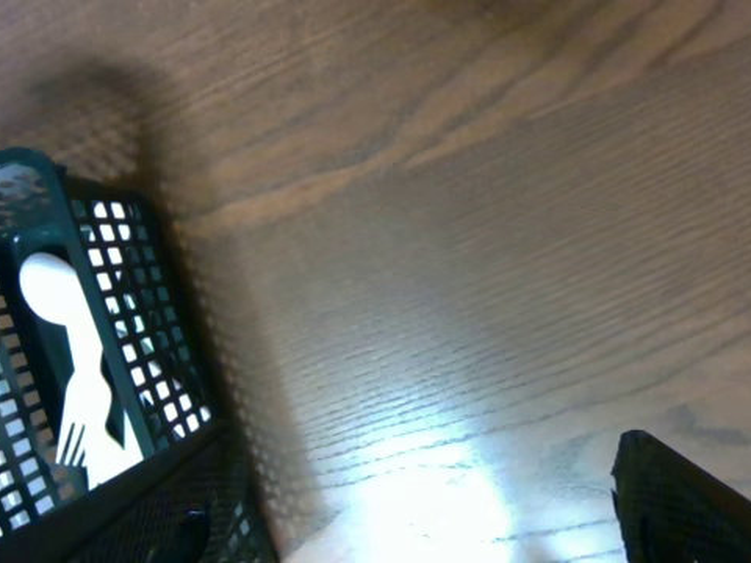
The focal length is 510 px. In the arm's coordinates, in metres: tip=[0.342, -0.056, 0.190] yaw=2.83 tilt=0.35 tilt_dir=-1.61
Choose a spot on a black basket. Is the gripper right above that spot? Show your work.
Black basket: at (11, 210)
Going straight down, the gripper lands at: (461, 309)
Error right in the picture ≈ -0.247 m
Error up in the picture ≈ 0.055 m
Picture right, in the arm's axes = (cos(yaw), sin(yaw)) = (cos(2.83), sin(2.83)) = (-0.952, 0.307)
Picture up, in the arm's axes = (-sin(yaw), cos(yaw)) = (-0.307, -0.952)
Move = error right × picture right + error up × picture up = -0.247 × (-0.952, 0.307) + 0.055 × (-0.307, -0.952) = (0.218, -0.128) m
Goal = tip + move = (0.342, -0.056) + (0.218, -0.128) = (0.560, -0.184) m
Distance to move = √(0.218² + (-0.128)²) = 0.253 m
Lined up (within 0.02 m)? 0.253 ≥ 0.02, so no
